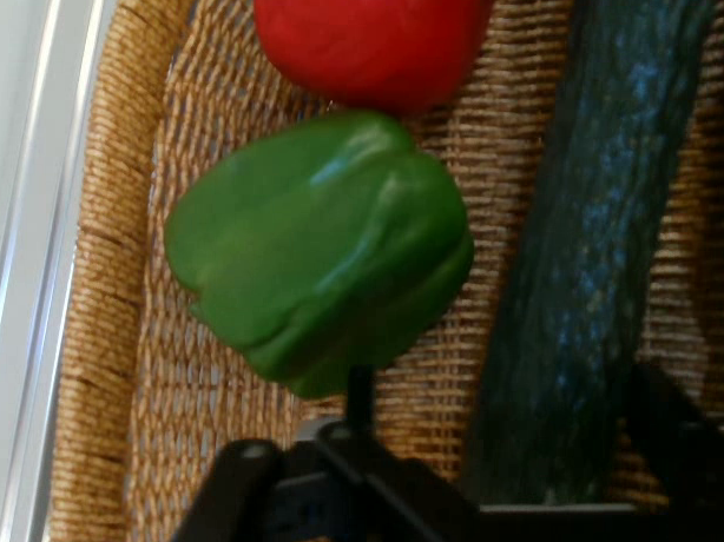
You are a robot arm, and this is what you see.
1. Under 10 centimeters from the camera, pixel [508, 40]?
no
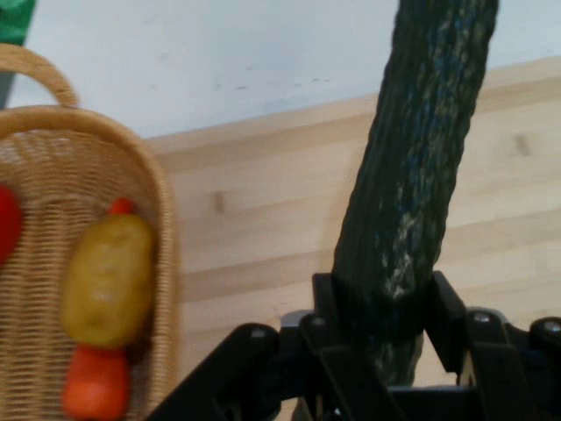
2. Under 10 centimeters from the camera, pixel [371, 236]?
no
